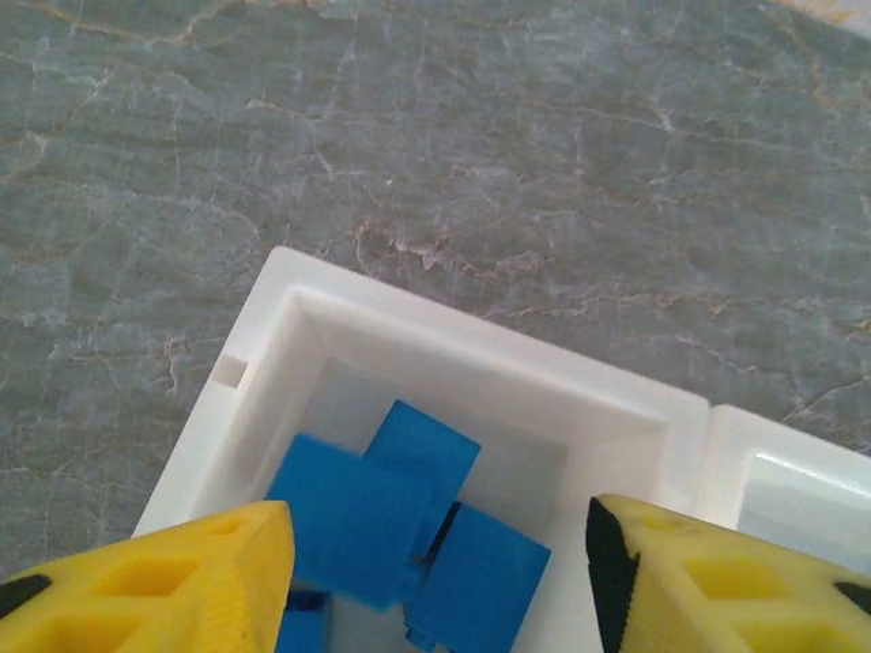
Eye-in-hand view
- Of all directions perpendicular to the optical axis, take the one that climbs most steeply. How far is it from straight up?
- 72 deg
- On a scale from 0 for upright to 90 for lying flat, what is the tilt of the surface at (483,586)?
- 87 deg
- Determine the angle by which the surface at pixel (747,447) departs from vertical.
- 89 deg
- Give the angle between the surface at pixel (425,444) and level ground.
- 4 deg
